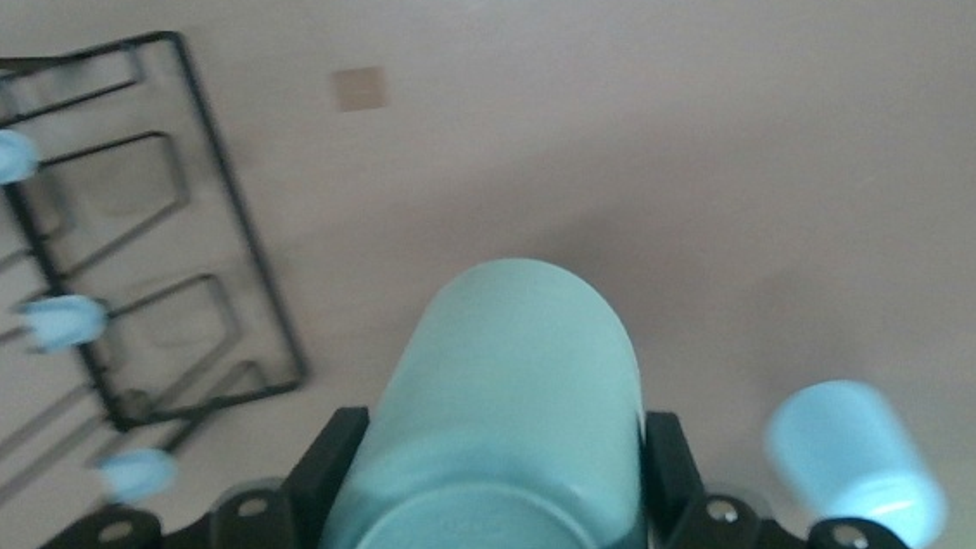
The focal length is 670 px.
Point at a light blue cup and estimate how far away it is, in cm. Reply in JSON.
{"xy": [491, 489], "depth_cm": 11.0}
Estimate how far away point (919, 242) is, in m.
0.403
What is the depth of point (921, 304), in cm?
41.2
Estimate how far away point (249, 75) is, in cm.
38.5
